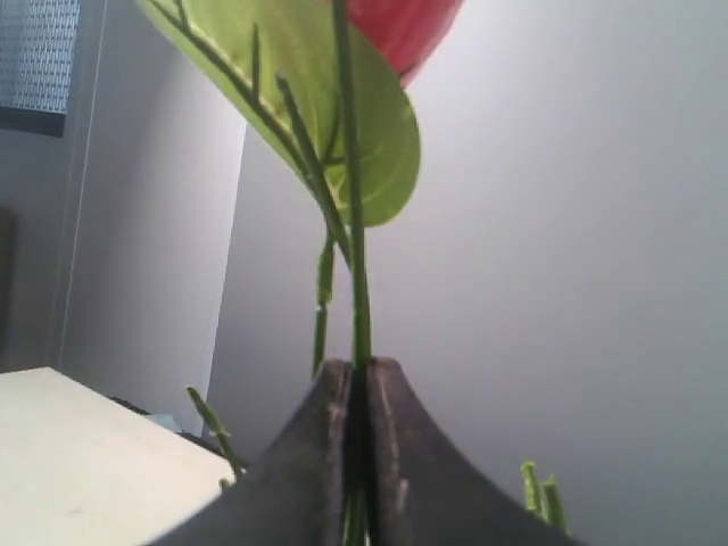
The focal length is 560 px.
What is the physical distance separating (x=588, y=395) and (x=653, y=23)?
0.466 meters

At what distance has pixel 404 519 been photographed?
0.208ft

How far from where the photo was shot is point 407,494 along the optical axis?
6.9 cm

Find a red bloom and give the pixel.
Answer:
(404, 29)

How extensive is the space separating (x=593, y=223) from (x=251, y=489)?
2.361 feet

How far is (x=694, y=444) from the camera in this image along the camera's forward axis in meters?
0.670

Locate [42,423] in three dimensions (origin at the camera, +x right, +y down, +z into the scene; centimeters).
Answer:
(-43.4, 23.6, 76.9)

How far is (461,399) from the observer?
0.796 metres

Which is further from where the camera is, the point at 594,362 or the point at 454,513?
the point at 594,362

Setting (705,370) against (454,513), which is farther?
(705,370)

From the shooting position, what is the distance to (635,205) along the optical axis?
2.280 feet

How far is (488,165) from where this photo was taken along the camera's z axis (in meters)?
0.783

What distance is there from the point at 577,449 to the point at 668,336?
7.30 inches

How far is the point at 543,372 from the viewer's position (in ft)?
2.455

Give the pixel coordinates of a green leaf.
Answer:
(331, 90)

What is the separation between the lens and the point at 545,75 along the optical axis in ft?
2.448

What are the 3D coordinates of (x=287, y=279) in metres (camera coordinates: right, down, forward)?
(-0.124, 0.048, 0.924)

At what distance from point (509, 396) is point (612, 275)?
8.30 inches

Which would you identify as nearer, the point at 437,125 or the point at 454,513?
the point at 454,513
